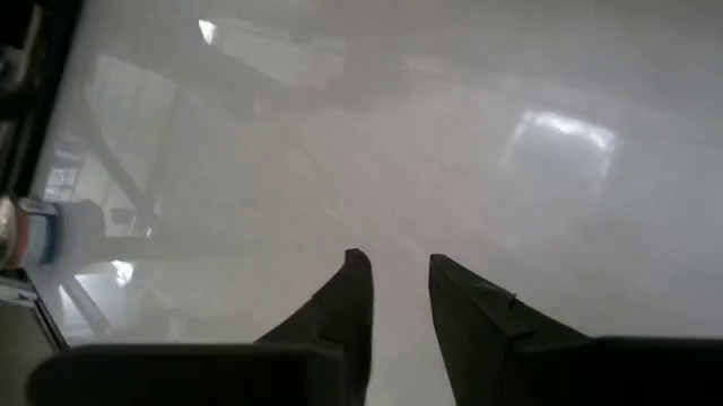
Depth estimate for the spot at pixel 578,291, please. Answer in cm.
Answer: From the viewpoint of this photo, the spot at pixel 578,291 is 15.7 cm away.
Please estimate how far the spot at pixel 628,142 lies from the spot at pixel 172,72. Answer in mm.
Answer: The Euclidean distance from the spot at pixel 628,142 to the spot at pixel 172,72 measures 367 mm.
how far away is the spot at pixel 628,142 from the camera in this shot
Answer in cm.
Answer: The range from the camera to the spot at pixel 628,142 is 15.2 cm.
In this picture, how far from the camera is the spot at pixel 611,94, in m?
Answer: From the viewpoint of this photo, the spot at pixel 611,94 is 0.157 m away.
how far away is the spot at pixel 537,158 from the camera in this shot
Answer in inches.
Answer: From the viewpoint of this photo, the spot at pixel 537,158 is 6.7 in away.
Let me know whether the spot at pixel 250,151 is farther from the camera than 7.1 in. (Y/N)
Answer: Y.
